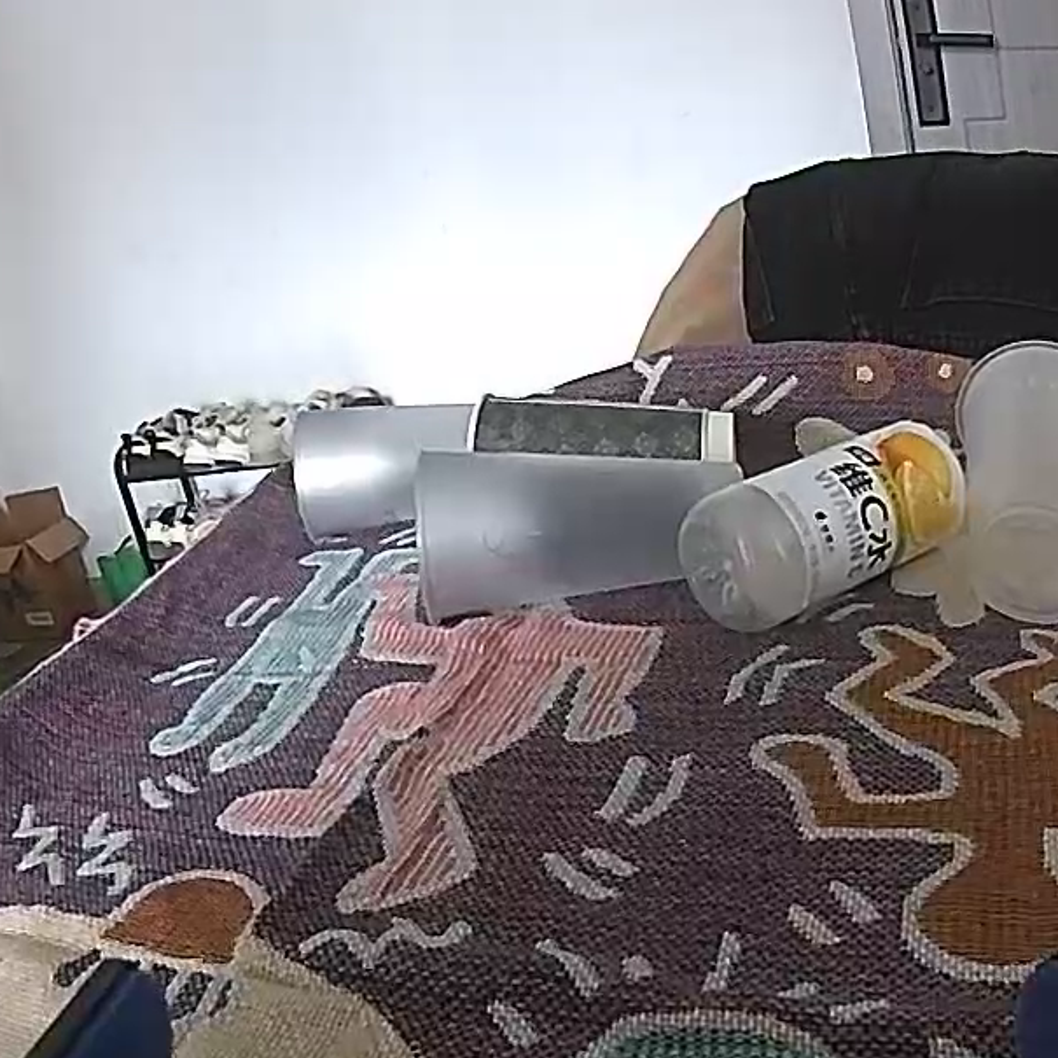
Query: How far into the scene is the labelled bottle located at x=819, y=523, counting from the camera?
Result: The camera is 0.435 meters from the labelled bottle located at x=819, y=523.
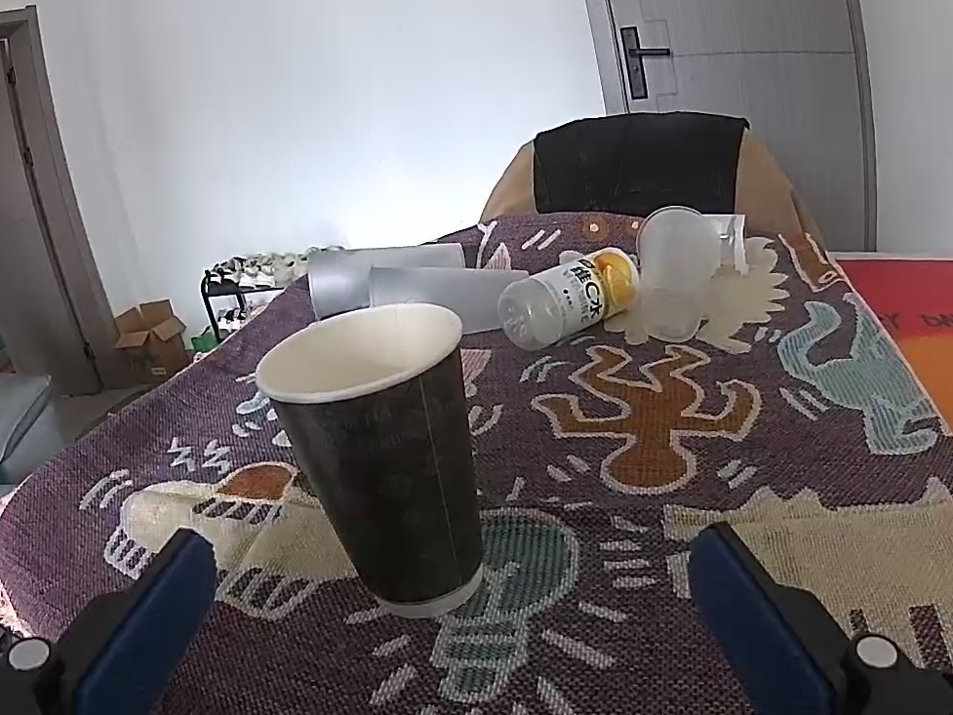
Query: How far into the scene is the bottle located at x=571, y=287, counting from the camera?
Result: The camera is 0.508 meters from the bottle located at x=571, y=287.
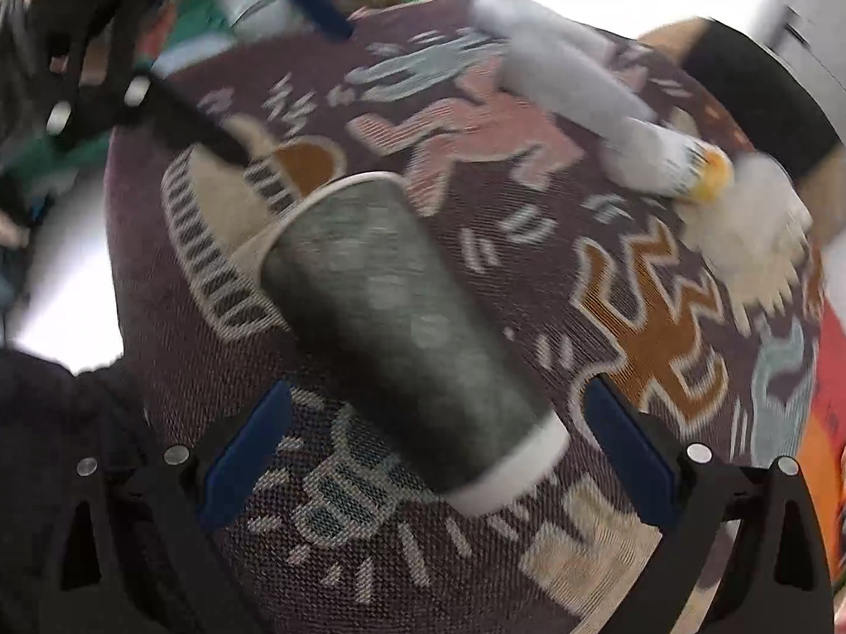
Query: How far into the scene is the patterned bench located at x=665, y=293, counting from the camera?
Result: The camera is 0.242 meters from the patterned bench located at x=665, y=293.
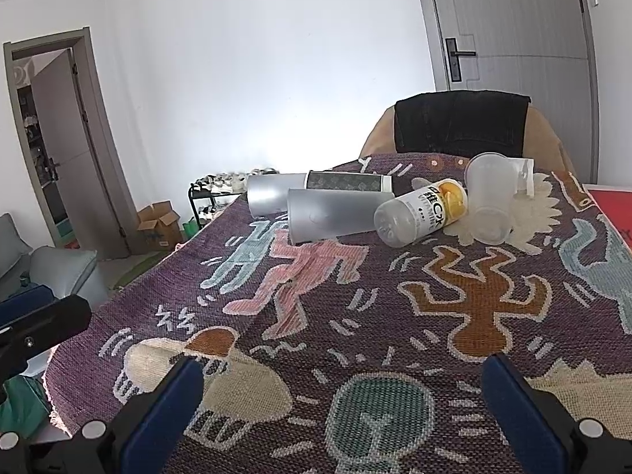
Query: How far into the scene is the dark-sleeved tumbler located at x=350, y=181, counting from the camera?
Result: The camera is 0.543 meters from the dark-sleeved tumbler located at x=350, y=181.
